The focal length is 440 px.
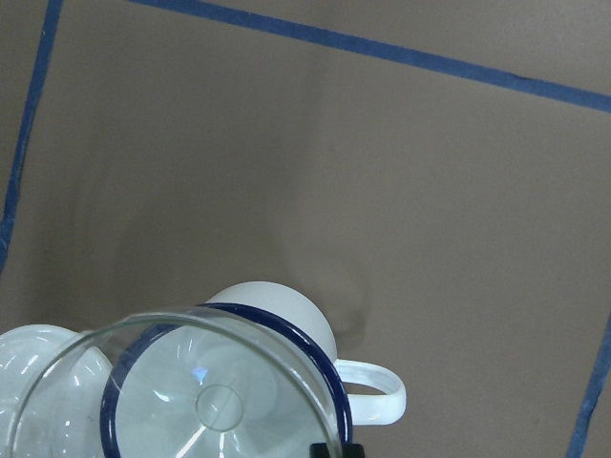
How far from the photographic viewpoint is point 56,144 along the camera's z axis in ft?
0.958

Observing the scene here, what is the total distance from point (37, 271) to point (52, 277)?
1.1 cm

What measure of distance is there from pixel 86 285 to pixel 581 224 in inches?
12.58

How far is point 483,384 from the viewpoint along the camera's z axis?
0.282 m

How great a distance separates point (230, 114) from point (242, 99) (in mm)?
12

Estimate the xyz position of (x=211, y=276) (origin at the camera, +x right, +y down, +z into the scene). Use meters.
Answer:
(-0.062, 0.029, 0.290)

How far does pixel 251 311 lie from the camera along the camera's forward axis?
0.203 m

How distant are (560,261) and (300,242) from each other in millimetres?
162

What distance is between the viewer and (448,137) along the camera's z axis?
27.5 centimetres

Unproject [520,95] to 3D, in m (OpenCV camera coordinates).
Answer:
(0.131, -0.083, 0.270)

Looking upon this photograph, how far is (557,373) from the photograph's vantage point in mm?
279

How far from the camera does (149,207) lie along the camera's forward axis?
29.0 cm

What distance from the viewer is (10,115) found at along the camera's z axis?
29.3 cm

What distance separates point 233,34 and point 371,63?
8.9 centimetres

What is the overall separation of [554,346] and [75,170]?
327 mm

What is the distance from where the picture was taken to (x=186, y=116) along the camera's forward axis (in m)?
0.285

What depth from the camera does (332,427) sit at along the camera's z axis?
184 mm

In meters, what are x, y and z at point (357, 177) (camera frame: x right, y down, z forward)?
(0.032, -0.034, 0.280)
